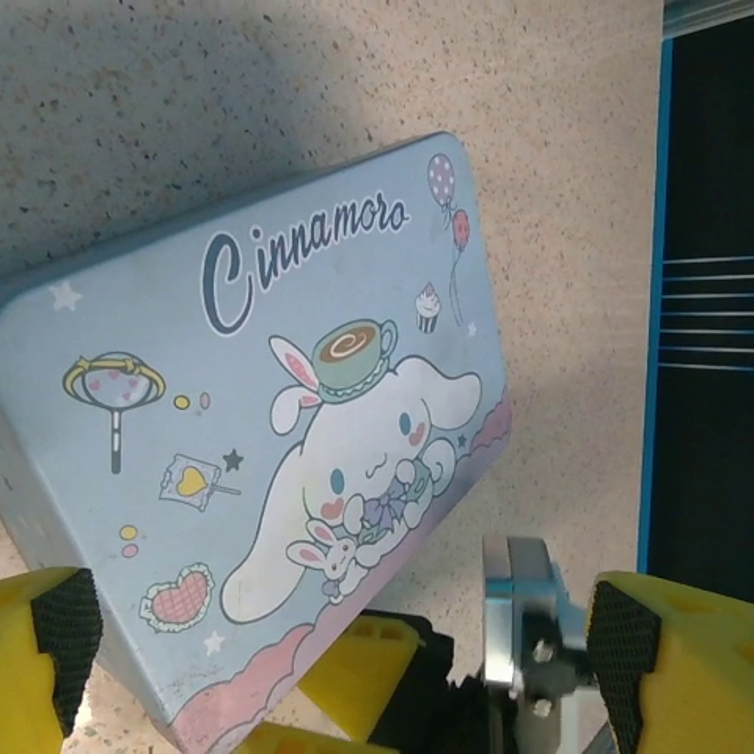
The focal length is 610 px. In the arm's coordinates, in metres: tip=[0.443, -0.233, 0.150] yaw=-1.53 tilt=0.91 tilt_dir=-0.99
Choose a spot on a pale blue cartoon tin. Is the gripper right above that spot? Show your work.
Pale blue cartoon tin: at (252, 409)
Spot straight below the gripper: (134, 521)
Gap right in the image ≈ 0.033 m
Gap up in the image ≈ 0.023 m
Image right, in the arm's axes = (cos(yaw), sin(yaw)) = (cos(-1.53), sin(-1.53)) = (0.041, -0.999)
Image up, in the arm's axes = (-sin(yaw), cos(yaw)) = (0.999, 0.041)
Move = gap right × image right + gap up × image up = 0.033 × (0.041, -0.999) + 0.023 × (0.999, 0.041) = (0.024, -0.032) m
Target = tip + move = (0.443, -0.233) + (0.024, -0.032) = (0.467, -0.265) m
Distance to move = √(0.024² + (-0.032)²) = 0.040 m
Lined up (within 0.02 m)? 0.040 ≥ 0.02, so no
